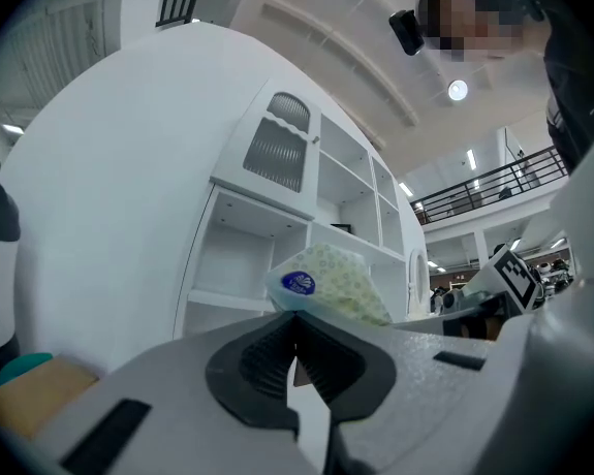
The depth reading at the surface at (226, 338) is 0.066 m.
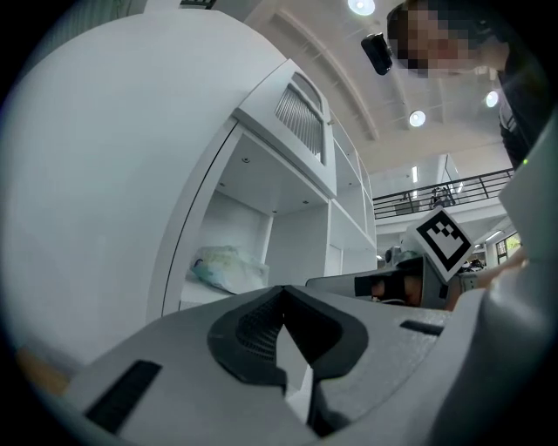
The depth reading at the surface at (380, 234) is 3.098 m.
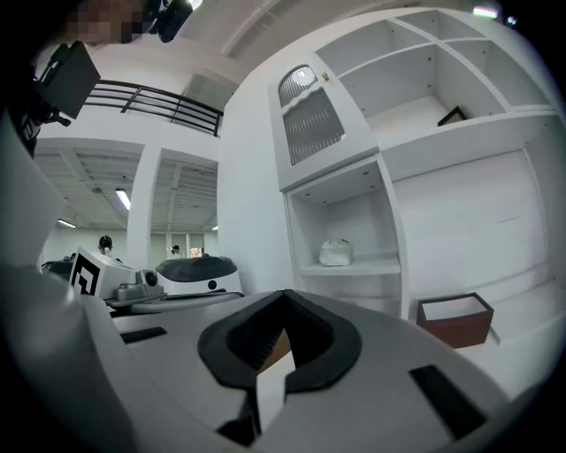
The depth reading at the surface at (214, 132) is 1.892 m.
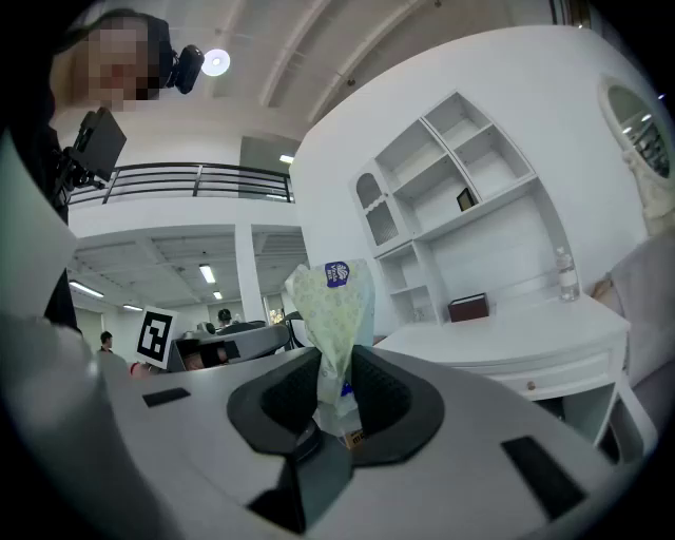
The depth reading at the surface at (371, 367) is 0.082 m.
